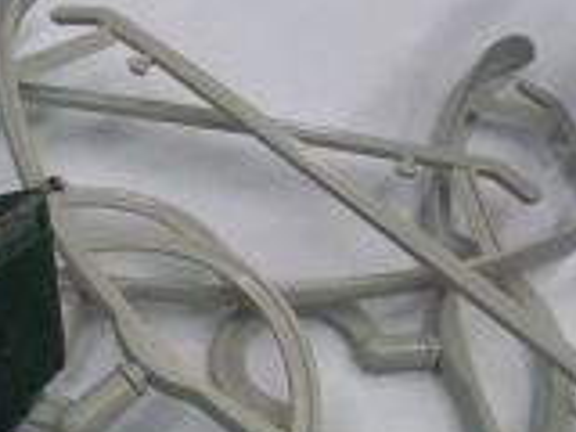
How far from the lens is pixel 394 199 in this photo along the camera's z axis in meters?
0.369

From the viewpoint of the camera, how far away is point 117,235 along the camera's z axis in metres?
0.315

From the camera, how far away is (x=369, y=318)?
30.7cm

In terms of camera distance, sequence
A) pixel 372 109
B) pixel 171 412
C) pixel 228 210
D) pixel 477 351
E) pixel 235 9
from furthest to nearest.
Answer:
pixel 235 9 > pixel 372 109 > pixel 228 210 > pixel 477 351 > pixel 171 412

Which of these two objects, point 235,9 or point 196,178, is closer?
point 196,178

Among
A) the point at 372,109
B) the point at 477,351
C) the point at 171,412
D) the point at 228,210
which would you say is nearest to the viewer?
the point at 171,412

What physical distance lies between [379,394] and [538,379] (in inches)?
2.53

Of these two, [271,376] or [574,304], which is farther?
[574,304]

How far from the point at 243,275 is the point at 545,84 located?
257mm

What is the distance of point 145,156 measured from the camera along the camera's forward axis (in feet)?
1.237

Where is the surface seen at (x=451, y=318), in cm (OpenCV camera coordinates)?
(6.5, 4.0, 30.5)

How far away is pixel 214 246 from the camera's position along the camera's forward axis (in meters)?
0.295

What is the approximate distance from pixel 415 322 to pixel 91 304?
0.412 feet

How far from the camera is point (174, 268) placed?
0.330 metres

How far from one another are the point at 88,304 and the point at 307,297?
82 millimetres

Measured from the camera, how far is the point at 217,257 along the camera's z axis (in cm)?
28.9

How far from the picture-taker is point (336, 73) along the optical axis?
1.450ft

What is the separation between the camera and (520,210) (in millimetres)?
370

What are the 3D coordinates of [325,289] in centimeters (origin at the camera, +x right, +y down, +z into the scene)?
(1.5, 2.8, 30.1)

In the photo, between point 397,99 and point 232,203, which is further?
point 397,99

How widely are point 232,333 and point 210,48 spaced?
0.671ft

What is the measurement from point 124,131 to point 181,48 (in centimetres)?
8.2

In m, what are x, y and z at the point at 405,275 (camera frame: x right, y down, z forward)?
(0.046, 0.023, 0.304)
